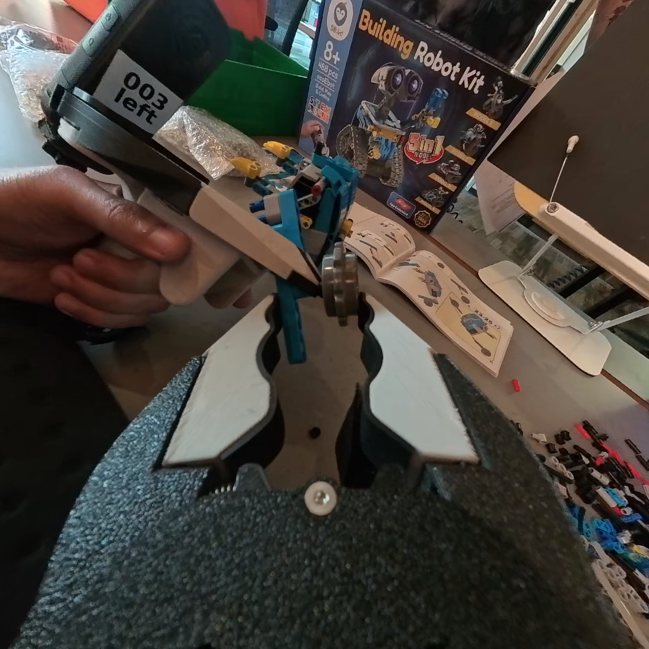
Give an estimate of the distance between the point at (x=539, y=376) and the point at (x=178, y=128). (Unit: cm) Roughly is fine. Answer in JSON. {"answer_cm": 57}
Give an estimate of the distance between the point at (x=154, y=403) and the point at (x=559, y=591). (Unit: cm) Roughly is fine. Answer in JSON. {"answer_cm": 9}
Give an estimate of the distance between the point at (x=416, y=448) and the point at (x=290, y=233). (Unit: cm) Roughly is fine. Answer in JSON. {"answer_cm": 11}
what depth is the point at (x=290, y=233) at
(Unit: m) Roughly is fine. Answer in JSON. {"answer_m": 0.14}
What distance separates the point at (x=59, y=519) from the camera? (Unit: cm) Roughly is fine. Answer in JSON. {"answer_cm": 12}
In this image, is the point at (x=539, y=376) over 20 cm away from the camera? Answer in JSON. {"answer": true}
